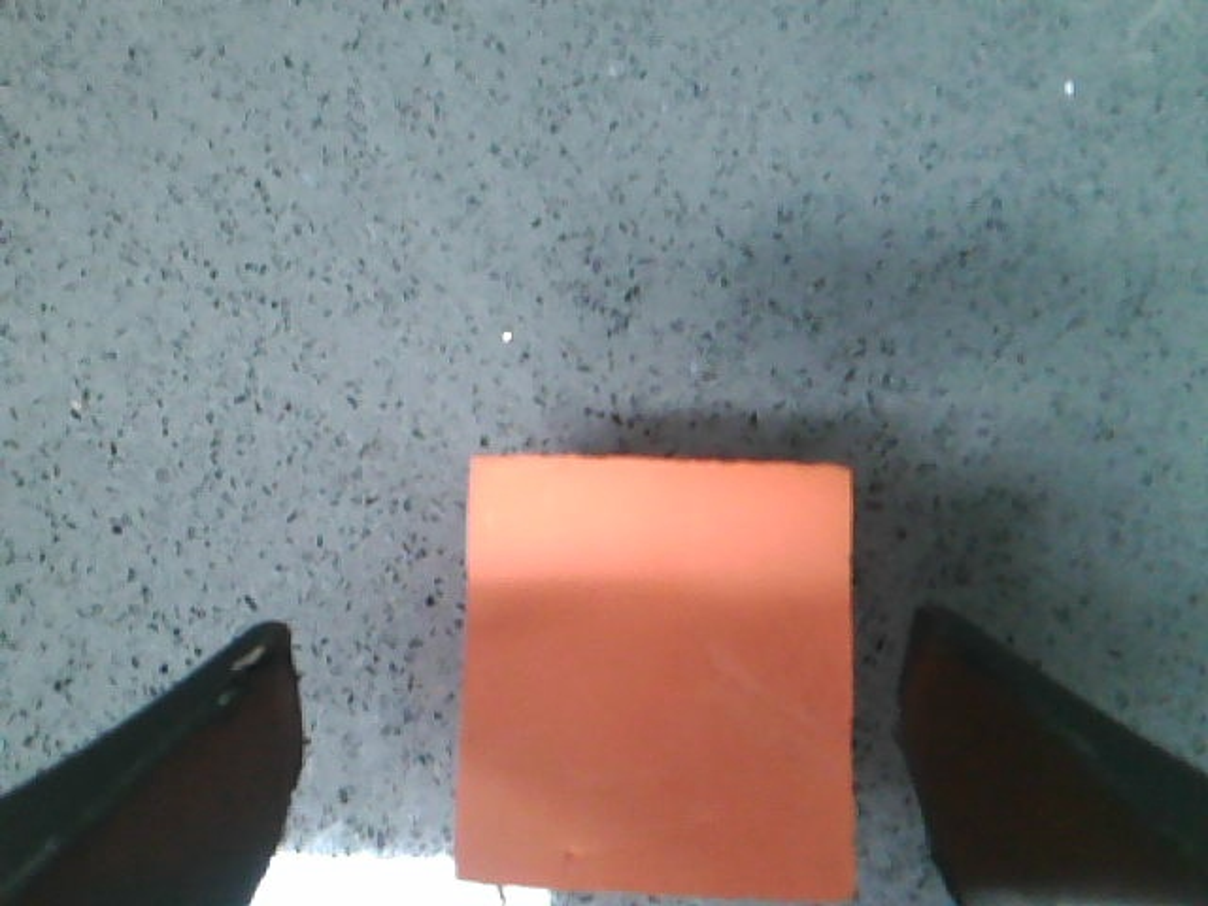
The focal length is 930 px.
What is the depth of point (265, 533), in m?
0.206
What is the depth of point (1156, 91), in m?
0.229
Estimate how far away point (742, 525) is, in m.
0.145
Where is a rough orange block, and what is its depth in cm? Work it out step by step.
Position in the image: (655, 697)
Edges: (465, 670), (852, 682)
Span in the image = √((852 - 465)² + (682 - 670)²) = 387 px
True span ≈ 5.8 cm
Depth = focal length × true span / span in the image = 930 × 5.8 / 387 = 13.9 cm
